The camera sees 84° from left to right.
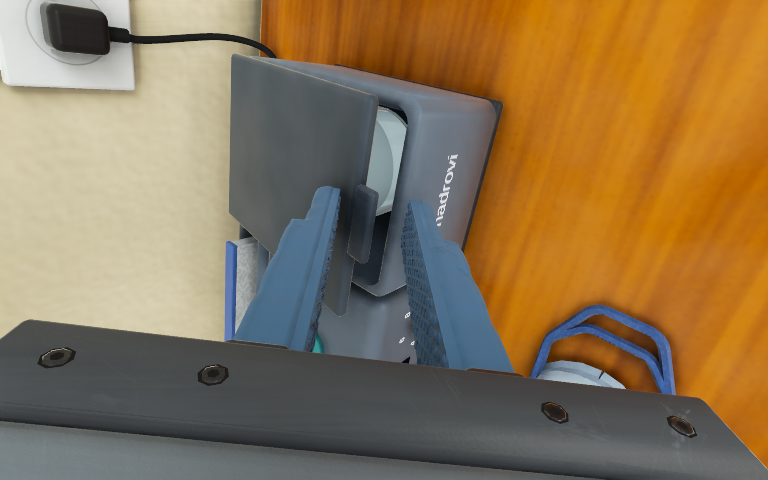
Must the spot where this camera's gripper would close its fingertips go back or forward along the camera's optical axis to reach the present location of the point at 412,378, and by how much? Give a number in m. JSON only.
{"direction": "back", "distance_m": 0.132}

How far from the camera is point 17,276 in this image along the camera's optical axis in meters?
0.35

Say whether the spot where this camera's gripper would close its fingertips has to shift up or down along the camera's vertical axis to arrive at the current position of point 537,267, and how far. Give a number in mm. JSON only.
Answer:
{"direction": "down", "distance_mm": 29}

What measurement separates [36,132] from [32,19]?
79mm

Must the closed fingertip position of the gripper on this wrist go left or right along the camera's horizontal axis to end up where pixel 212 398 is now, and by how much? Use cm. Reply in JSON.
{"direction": "left", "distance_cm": 2.0}

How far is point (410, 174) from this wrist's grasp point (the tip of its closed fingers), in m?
0.03

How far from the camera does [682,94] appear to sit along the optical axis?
209mm

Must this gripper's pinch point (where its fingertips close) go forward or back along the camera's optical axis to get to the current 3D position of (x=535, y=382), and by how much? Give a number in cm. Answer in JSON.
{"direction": "back", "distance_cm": 12.7}

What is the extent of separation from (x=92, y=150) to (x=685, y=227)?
0.42 m

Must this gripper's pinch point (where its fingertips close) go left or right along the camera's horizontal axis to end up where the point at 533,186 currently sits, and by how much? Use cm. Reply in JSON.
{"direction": "right", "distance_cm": 10.0}

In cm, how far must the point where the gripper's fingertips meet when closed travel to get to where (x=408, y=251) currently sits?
3.7

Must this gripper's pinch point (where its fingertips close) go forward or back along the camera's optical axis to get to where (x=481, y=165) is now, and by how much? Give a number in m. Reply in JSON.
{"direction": "forward", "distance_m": 0.067}

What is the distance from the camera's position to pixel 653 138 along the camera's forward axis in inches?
8.68

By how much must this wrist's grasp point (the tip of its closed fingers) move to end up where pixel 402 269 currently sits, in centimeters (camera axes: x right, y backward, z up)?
(1.7, -4.1, -2.9)

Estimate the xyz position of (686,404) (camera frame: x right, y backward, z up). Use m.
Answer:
(0.059, -0.082, -0.032)

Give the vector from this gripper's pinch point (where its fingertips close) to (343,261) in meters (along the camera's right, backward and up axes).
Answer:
(-0.014, -0.003, -0.022)

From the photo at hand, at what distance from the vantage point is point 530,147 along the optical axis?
262 mm

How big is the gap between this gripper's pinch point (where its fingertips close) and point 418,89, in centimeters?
9.2

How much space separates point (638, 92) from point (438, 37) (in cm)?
13.0

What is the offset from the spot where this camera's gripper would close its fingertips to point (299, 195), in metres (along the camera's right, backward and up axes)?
(-0.041, -0.026, 0.013)
